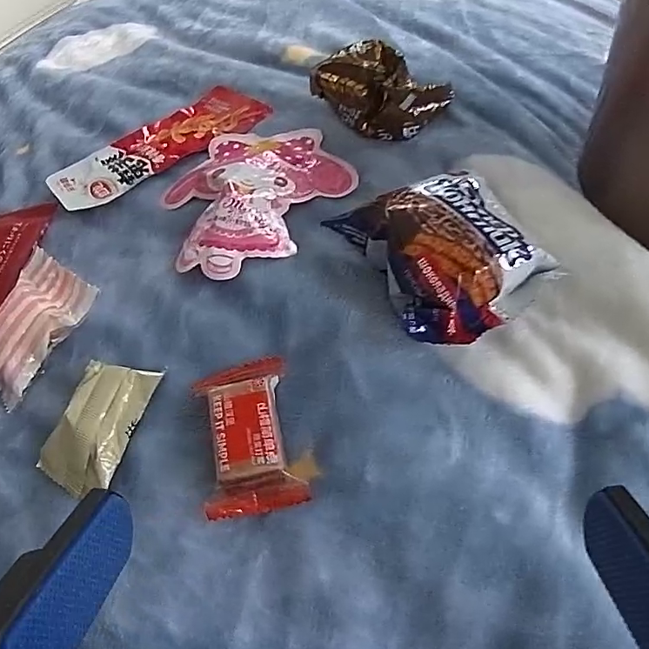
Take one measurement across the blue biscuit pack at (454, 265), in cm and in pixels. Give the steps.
Actual size ≈ 6.8 cm
Opposite edges: (396, 189), (500, 324)
Size in pixels = √((500 − 396)² + (324 − 189)²) = 170 px
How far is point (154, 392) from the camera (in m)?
0.203
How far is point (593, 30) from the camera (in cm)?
41.8
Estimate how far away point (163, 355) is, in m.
0.212
